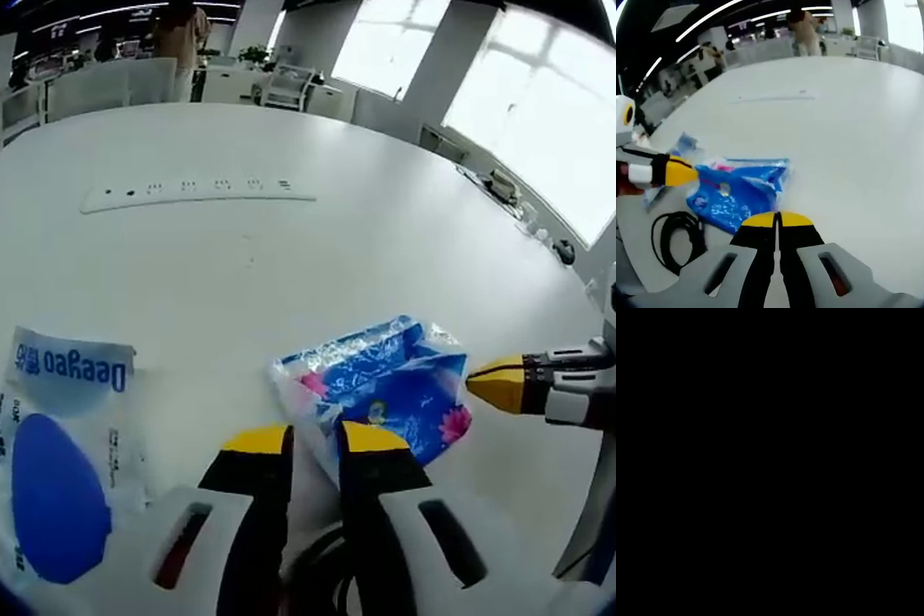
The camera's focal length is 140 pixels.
Tell me how far into the scene the surface at (846, 227) sits, measured from the camera. Answer in millimeters. Roughly is fine. Don't use digits. One hundred twelve millimetres.
The surface at (780, 62) or the surface at (807, 112), which one's closer? The surface at (807, 112).
Could you check if the surface at (842, 64) is closer to the camera than 800 millimetres? Yes.
Now determine: the surface at (836, 63) or the surface at (865, 203), which is farther from the camera? The surface at (836, 63).
Depth to the surface at (855, 217), please. Answer in millimeters. Roughly is fine. Don't use digits. One hundred fifteen millimetres.
